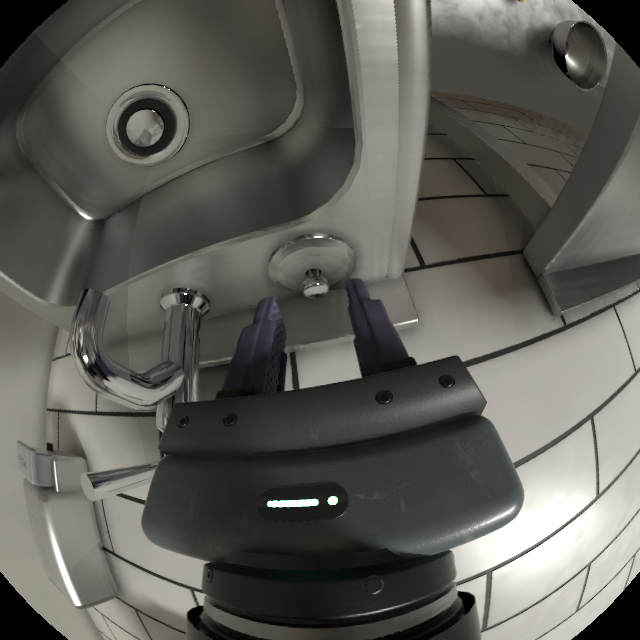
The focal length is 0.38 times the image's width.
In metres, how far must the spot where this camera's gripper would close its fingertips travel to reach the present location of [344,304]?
0.065

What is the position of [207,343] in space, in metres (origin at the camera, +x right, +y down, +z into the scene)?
(-0.109, 0.023, 0.220)

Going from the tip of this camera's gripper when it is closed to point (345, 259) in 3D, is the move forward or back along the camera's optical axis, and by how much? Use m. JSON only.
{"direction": "forward", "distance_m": 0.021}

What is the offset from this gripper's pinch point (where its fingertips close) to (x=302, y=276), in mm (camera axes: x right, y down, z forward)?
(-10, -25, 30)

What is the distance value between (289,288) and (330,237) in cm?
6.0

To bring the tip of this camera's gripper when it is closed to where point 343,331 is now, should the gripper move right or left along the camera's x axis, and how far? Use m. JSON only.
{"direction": "right", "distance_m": 0.023}

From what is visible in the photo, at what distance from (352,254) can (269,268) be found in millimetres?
61

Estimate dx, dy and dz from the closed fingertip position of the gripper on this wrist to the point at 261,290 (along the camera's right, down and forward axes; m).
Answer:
(-0.047, -0.017, 0.052)

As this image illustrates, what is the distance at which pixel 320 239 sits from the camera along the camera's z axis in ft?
0.507

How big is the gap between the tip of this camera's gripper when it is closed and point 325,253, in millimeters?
40

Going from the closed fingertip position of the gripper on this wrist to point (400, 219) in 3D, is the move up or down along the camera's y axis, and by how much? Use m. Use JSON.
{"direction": "up", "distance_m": 0.060}

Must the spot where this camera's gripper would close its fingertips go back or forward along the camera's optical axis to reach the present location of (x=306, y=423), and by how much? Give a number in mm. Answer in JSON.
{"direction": "back", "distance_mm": 95}

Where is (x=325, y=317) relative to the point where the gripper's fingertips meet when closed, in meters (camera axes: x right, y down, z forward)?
(0.008, 0.006, 0.058)

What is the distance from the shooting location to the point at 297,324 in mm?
213

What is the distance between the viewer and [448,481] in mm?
36

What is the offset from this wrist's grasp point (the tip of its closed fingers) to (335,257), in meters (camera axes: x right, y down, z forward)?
(0.015, -0.036, 0.017)

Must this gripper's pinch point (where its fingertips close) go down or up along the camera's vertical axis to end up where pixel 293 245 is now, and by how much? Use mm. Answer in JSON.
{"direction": "up", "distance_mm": 41}

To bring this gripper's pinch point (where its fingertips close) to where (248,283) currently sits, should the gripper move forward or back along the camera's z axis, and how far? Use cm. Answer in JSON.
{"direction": "forward", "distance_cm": 4.0}

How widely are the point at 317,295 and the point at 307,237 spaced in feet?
0.142

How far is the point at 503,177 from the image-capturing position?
221 millimetres
